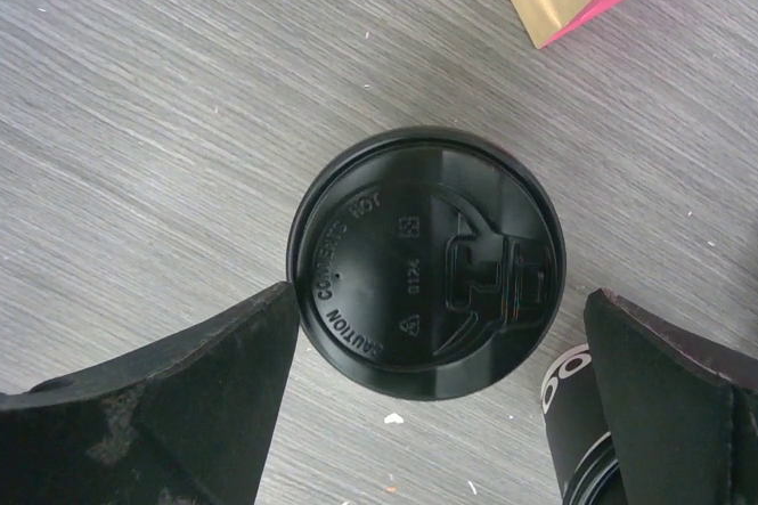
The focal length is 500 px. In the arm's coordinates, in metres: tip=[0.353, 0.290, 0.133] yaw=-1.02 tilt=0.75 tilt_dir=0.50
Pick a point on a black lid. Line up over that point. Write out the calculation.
Black lid: at (426, 265)
Going straight down, the gripper lands at: (439, 297)
Gap right in the picture ≈ -0.004 m
Gap up in the picture ≈ 0.011 m
Picture right, in the arm's axes = (cos(yaw), sin(yaw)) = (cos(-1.02), sin(-1.02)) = (0.523, -0.852)
Picture up, in the arm's axes = (-sin(yaw), cos(yaw)) = (0.852, 0.523)
Move = gap right * picture right + gap up * picture up = -0.004 * (0.523, -0.852) + 0.011 * (0.852, 0.523) = (0.007, 0.009) m
New position = tip + move = (0.353, 0.290) + (0.007, 0.009) = (0.360, 0.299) m
Distance to move = sqrt(0.007^2 + 0.009^2) = 0.011 m
Already lined up (within 0.02 m)? 0.011 < 0.02, so yes
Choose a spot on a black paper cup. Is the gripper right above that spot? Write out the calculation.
Black paper cup: at (578, 431)
Going straight down, the gripper lands at: (439, 297)
Gap right in the picture ≈ 0.058 m
Gap up in the picture ≈ -0.067 m
Picture right, in the arm's axes = (cos(yaw), sin(yaw)) = (cos(-1.02), sin(-1.02)) = (0.523, -0.852)
Picture up, in the arm's axes = (-sin(yaw), cos(yaw)) = (0.852, 0.523)
Move = gap right * picture right + gap up * picture up = 0.058 * (0.523, -0.852) + (-0.067) * (0.852, 0.523) = (-0.027, -0.084) m
New position = tip + move = (0.353, 0.290) + (-0.027, -0.084) = (0.326, 0.206) m
Distance to move = sqrt((-0.027)^2 + (-0.084)^2) = 0.088 m
Lined up (within 0.02 m)? 0.088 >= 0.02, so no
